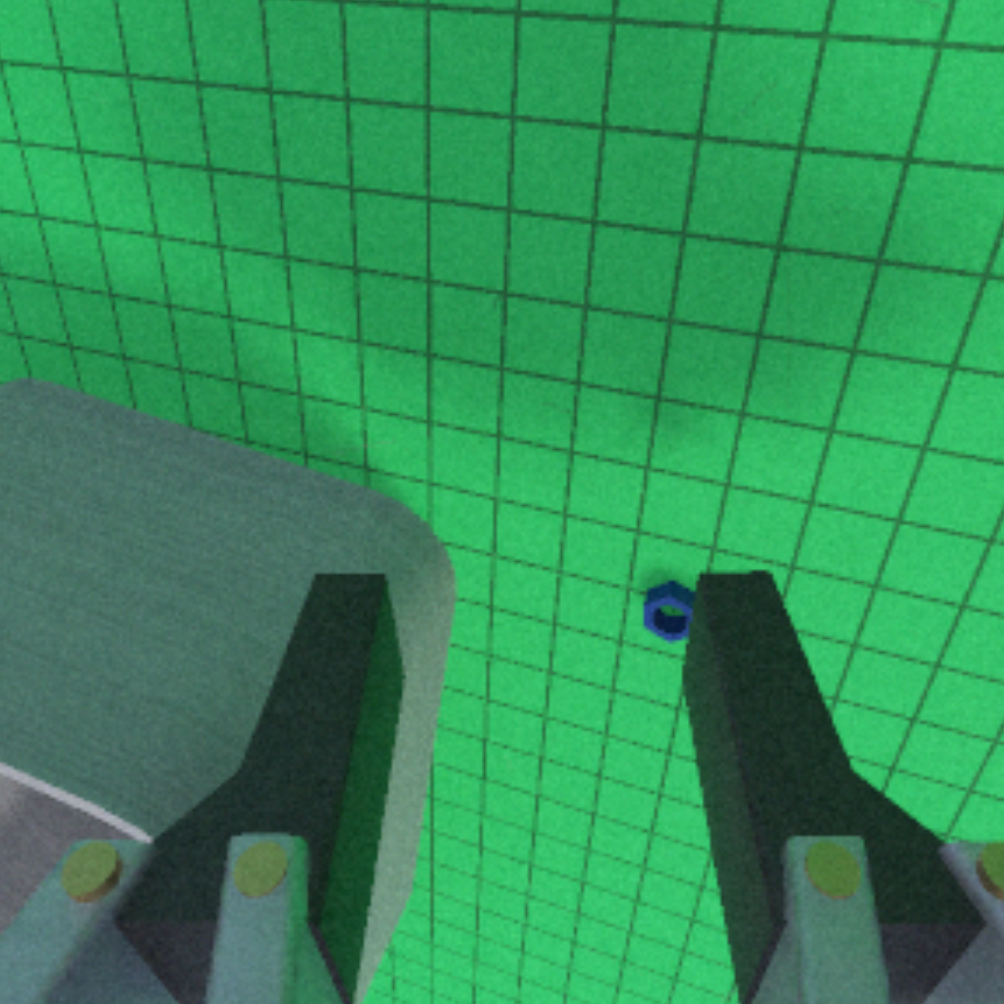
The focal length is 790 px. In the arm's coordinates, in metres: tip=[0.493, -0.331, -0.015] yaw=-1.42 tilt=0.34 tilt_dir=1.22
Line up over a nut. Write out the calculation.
Nut: pixel (662, 617)
Going straight down, the gripper lands at: (610, 470)
Gap right in the picture ≈ 0.012 m
Gap up in the picture ≈ -0.030 m
Picture right, in the arm's axes = (cos(yaw), sin(yaw)) = (cos(-1.42), sin(-1.42)) = (0.150, -0.989)
Picture up, in the arm's axes = (-sin(yaw), cos(yaw)) = (0.989, 0.150)
Move = gap right × picture right + gap up × picture up = 0.012 × (0.150, -0.989) + (-0.030) × (0.989, 0.150) = (-0.028, -0.016) m
Goal = tip + move = (0.493, -0.331) + (-0.028, -0.016) = (0.465, -0.347) m
Length of the move = √((-0.028)² + (-0.016)²) = 0.032 m
Lined up before moving (within 0.02 m)? 0.032 ≥ 0.02, so no
